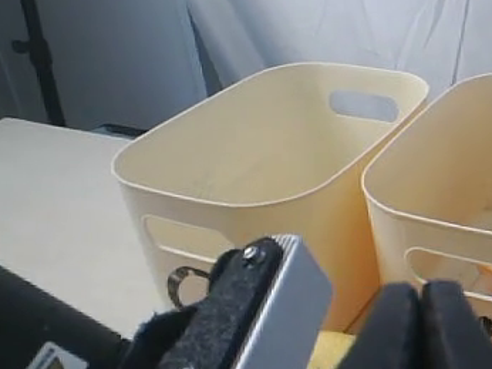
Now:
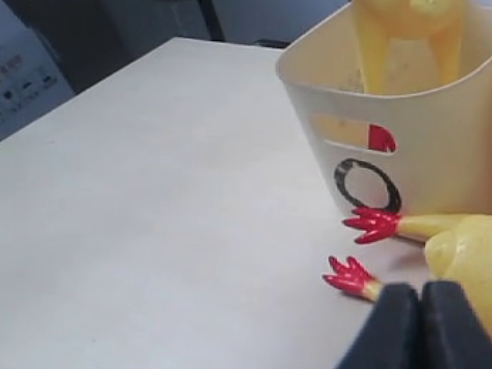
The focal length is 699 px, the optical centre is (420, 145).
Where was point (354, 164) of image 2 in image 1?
[190, 272]
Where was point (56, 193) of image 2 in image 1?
out of view
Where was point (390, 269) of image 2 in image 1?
out of view
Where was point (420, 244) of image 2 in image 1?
hidden
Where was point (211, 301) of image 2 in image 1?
out of view
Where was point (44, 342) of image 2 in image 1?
out of view
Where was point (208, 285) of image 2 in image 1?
out of view
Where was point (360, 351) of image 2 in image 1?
on the gripper
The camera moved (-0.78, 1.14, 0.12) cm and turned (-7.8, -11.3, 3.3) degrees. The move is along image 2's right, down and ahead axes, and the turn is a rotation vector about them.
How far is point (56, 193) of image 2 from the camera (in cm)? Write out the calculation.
Match in image 1: out of view, so can't triangulate
Estimated depth ≈ 74.3 cm
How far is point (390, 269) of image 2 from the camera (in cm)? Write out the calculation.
Match in image 1: out of view, so can't triangulate
Estimated depth ≈ 52.7 cm
